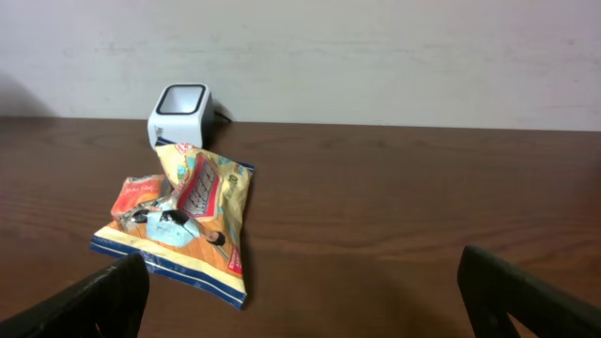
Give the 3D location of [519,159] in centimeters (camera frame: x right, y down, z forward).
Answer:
(34.7, -1.3, 47.1)

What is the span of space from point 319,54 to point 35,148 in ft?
1.73

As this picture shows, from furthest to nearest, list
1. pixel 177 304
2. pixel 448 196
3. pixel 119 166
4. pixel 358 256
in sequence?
pixel 119 166, pixel 448 196, pixel 358 256, pixel 177 304

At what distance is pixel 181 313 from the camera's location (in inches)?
10.20

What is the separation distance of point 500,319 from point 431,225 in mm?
284

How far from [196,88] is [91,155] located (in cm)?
20.7

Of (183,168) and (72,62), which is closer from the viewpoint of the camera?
(183,168)

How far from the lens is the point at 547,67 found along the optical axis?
1.691 feet

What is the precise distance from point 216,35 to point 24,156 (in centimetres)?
38.2

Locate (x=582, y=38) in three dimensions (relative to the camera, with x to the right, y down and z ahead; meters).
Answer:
(0.462, -0.210, 0.490)

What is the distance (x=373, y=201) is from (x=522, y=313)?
323 mm

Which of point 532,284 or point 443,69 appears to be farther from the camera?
point 443,69

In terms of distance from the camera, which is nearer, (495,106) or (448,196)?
(448,196)

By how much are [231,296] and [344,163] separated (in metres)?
0.27

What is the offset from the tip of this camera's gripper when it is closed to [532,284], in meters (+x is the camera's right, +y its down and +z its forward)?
(0.052, -0.009, -0.028)

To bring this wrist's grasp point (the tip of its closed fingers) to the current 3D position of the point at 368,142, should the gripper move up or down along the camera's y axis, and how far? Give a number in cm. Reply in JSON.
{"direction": "up", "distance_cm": 7.9}

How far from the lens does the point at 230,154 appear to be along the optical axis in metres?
0.50

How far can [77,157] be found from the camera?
0.50 meters

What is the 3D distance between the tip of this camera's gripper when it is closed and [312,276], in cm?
20.8

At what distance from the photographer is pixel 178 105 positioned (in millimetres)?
503

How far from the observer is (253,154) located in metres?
0.50

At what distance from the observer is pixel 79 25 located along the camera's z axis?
1.815ft

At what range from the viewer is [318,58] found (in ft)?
1.78

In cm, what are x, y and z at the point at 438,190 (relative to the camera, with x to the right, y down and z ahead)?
(18.7, 3.0, 40.6)

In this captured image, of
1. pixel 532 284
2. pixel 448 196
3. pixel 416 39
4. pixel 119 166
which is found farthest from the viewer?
pixel 416 39

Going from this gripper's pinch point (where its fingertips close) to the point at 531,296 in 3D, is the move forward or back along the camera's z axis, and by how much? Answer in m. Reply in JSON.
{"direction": "back", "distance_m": 0.029}

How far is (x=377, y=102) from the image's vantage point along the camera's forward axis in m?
0.57
